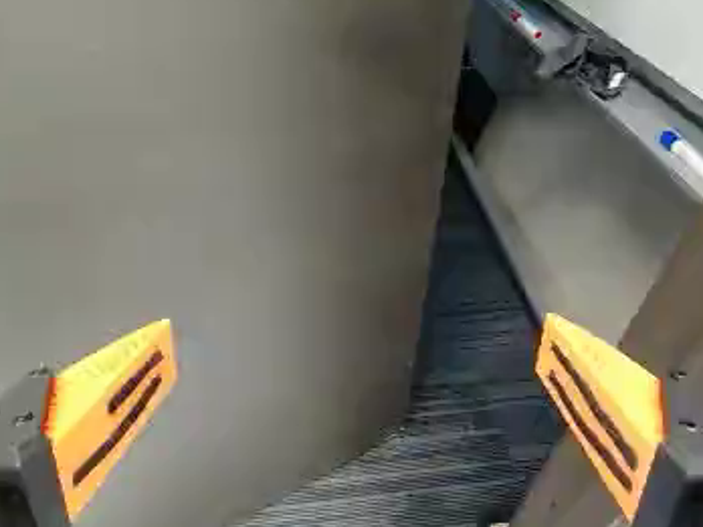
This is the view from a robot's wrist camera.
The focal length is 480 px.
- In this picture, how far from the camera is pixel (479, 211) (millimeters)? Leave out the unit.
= 1586
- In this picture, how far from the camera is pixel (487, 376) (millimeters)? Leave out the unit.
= 1175
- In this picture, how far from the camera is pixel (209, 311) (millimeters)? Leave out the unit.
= 555
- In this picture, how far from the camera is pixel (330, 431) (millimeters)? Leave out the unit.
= 899
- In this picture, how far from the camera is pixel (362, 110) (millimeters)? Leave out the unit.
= 479
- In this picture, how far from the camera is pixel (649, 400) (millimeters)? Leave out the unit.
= 136
